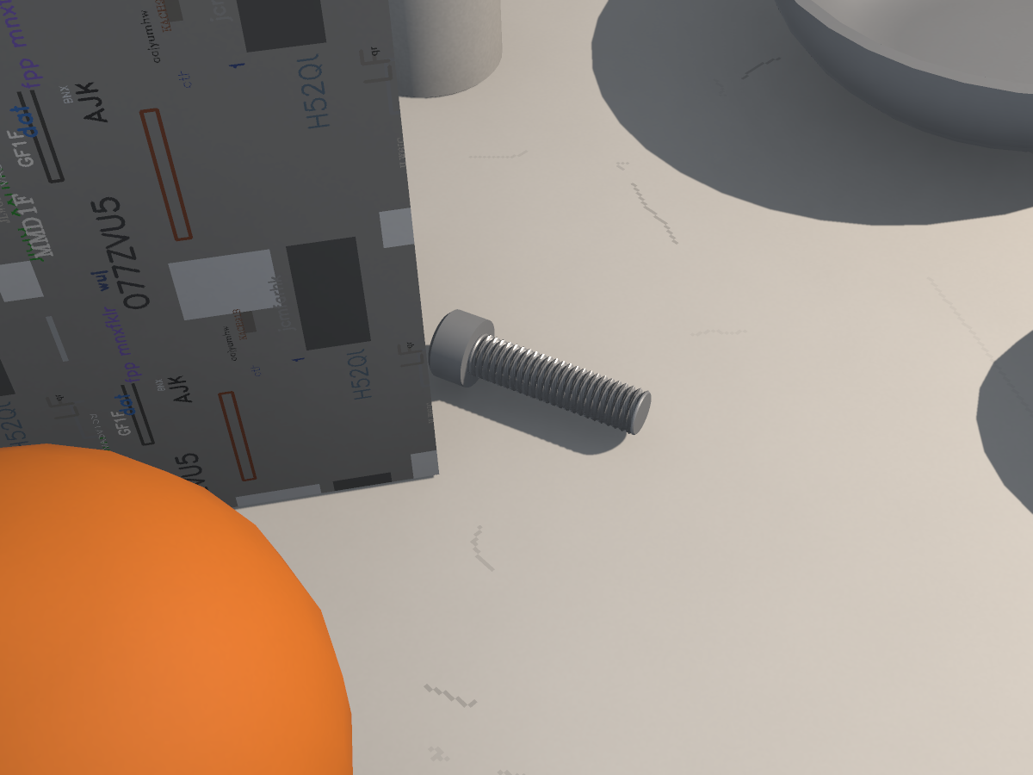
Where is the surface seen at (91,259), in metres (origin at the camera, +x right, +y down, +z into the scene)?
(-0.056, -0.017, 0.182)

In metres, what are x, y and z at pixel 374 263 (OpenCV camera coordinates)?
(-0.020, -0.017, 0.191)

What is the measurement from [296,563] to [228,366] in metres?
0.036

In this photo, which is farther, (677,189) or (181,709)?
(677,189)

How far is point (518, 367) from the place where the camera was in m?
0.232

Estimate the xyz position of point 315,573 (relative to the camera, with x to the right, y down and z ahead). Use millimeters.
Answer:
(-32, 29, 216)

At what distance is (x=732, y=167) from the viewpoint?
28.1 cm

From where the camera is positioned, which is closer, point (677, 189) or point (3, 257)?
point (3, 257)

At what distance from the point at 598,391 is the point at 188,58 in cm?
9.3

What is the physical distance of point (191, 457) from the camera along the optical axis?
0.701 ft

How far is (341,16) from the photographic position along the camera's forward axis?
162 mm

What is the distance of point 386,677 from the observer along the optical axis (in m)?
0.203

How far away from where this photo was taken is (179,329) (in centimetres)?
19.4

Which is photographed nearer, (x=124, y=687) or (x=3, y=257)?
(x=124, y=687)

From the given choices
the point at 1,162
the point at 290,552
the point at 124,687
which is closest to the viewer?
the point at 124,687

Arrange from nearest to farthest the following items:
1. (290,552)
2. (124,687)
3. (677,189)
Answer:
1. (124,687)
2. (290,552)
3. (677,189)

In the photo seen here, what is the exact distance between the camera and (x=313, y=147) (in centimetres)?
17.5

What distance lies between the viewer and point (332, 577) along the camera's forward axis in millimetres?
216

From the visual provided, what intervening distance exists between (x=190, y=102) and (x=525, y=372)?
8.3cm

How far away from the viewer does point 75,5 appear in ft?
0.509

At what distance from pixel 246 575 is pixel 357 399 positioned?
65 mm

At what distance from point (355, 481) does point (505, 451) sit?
0.026 metres

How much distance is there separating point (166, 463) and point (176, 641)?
8.1 centimetres
